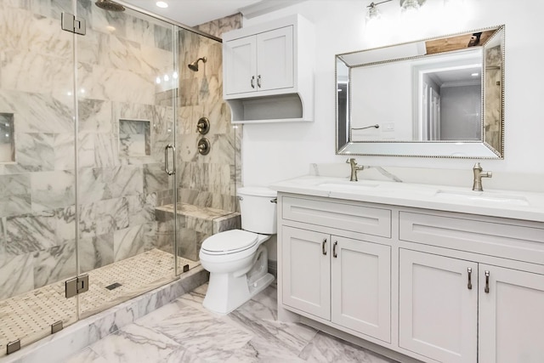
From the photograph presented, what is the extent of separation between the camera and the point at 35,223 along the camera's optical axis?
245 centimetres

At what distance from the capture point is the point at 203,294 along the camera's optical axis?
252 cm

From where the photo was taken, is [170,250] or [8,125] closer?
[8,125]

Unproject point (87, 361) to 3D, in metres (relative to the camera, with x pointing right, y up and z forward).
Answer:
(-1.01, -0.99, 1.74)

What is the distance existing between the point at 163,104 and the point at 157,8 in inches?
32.8

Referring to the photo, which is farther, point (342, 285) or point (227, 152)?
point (227, 152)

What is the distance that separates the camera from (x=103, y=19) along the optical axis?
2.57m

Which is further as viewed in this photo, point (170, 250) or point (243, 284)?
point (170, 250)

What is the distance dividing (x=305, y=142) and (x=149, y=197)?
1610 millimetres

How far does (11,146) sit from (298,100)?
2179mm

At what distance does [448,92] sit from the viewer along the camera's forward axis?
1.94m

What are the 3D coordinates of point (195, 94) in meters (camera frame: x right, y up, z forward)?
(-0.74, 0.85, 3.12)

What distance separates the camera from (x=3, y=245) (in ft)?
7.55

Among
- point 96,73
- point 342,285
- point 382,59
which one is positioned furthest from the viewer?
point 96,73

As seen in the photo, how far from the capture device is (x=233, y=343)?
1.90 m

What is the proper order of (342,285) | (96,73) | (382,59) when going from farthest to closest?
(96,73) → (382,59) → (342,285)

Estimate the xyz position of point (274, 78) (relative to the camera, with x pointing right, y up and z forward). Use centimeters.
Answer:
(2, 77, 239)

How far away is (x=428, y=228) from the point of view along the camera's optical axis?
5.07 ft

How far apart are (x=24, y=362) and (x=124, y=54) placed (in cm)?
247

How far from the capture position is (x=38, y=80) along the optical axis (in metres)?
2.42

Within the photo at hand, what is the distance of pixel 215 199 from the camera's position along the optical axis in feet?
10.3

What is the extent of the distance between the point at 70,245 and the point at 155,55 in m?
1.82

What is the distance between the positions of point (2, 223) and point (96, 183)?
0.71 metres
